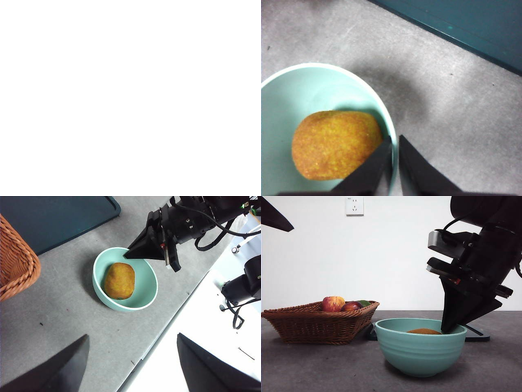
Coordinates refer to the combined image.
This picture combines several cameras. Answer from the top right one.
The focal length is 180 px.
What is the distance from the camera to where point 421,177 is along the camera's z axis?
7.3 centimetres

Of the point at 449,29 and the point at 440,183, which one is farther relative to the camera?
the point at 449,29

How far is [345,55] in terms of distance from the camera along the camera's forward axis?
0.604ft

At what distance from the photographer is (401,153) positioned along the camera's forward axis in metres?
0.10

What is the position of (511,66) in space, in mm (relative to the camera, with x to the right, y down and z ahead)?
(93, -25, 147)

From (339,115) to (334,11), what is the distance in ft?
0.40

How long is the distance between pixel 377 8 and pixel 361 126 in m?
0.12

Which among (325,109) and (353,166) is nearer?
(353,166)

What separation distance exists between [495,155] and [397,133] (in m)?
0.08

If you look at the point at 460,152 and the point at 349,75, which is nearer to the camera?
the point at 349,75

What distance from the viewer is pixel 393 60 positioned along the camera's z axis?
0.569ft

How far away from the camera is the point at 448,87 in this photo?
0.526 feet

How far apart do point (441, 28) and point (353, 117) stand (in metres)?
0.11

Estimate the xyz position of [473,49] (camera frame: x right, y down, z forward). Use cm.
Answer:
(6.6, -4.0, 15.5)

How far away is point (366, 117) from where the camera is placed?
139mm

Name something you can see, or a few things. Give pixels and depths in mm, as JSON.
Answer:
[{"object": "bowl", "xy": [355, 91], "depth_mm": 155}]

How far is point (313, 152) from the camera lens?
123mm

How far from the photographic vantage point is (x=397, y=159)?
0.11 m
